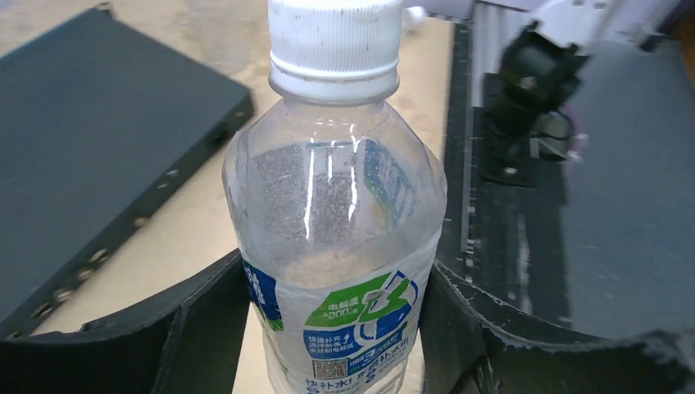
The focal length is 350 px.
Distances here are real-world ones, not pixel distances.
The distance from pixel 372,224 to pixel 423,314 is 5.0 centimetres.
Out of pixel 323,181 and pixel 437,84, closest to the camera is pixel 323,181.
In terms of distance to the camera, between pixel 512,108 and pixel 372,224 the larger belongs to pixel 512,108.
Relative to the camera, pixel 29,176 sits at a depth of 36.3 centimetres.
